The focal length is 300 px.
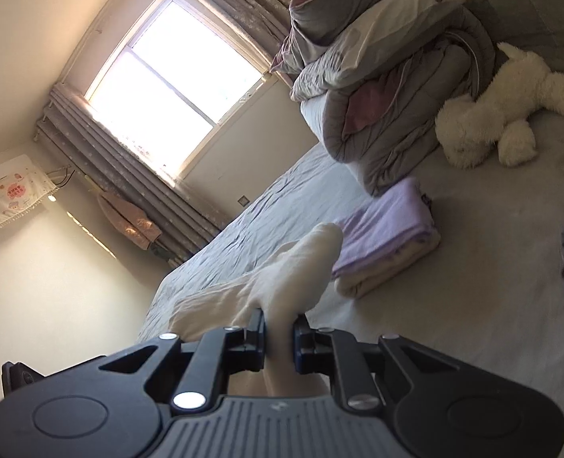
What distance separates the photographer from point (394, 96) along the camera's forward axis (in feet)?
1.833

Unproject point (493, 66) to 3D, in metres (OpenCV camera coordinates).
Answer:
(0.519, -0.409, 0.508)

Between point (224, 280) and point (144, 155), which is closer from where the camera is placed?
point (224, 280)

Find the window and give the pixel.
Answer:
(169,86)

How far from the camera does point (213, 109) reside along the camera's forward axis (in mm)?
2499

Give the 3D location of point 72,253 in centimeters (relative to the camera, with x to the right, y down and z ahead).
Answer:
(-180.8, 18.8, 209.6)

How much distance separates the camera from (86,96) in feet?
7.491

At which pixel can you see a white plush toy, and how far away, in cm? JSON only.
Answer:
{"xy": [502, 110], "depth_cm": 36.9}

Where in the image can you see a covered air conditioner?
[2, 190]

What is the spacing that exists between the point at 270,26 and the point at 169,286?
2.057 meters

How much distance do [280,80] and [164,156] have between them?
50.79 inches

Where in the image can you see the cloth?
(294, 274)

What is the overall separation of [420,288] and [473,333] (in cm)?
12.2

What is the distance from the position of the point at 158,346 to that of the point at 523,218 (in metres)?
0.434

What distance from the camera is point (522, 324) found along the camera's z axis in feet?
0.754

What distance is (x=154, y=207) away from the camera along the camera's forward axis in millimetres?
2632

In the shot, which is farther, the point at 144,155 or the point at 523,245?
the point at 144,155

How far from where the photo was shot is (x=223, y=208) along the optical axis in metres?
2.788

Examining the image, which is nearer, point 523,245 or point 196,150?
point 523,245

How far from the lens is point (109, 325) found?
1.988 m

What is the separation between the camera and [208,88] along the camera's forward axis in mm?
2412
